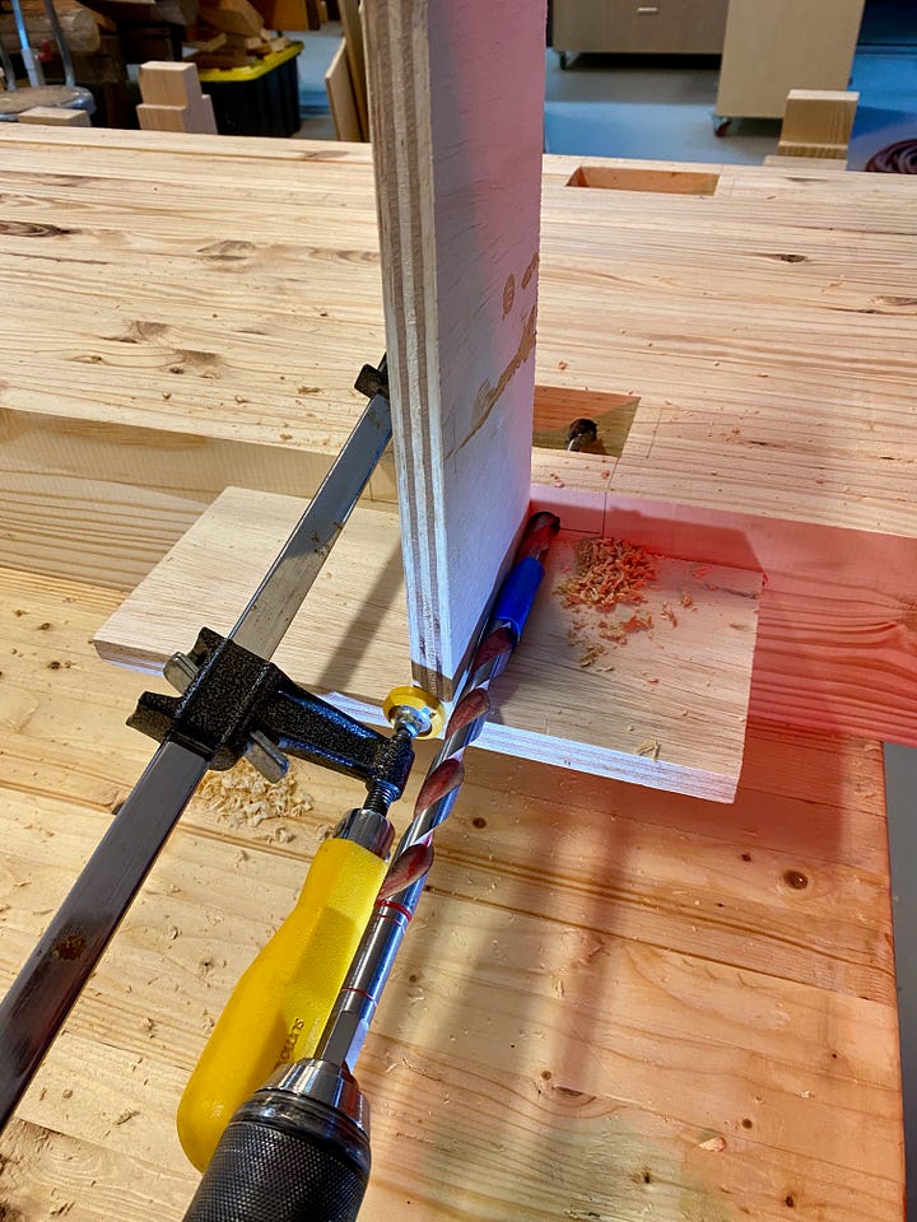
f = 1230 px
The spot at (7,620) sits 605mm from the camera.
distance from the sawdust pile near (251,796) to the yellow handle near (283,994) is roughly 168mm
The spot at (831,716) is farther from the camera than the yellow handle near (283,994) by 184mm.
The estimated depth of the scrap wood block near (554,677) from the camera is 468mm.
